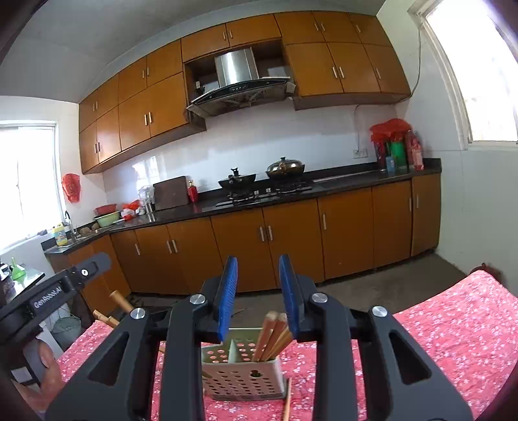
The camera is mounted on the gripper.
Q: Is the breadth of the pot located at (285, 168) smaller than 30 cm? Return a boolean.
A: True
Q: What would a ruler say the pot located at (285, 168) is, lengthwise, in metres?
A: Roughly 0.307 m.
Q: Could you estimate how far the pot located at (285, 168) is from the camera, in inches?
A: 58.1 in, roughly.
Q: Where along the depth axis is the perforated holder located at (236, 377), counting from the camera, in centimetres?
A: Roughly 19.9 cm from the viewpoint.
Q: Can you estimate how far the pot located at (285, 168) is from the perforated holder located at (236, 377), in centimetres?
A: Roughly 140.5 cm.
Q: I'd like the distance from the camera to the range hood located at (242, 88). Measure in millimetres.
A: About 1322 mm.
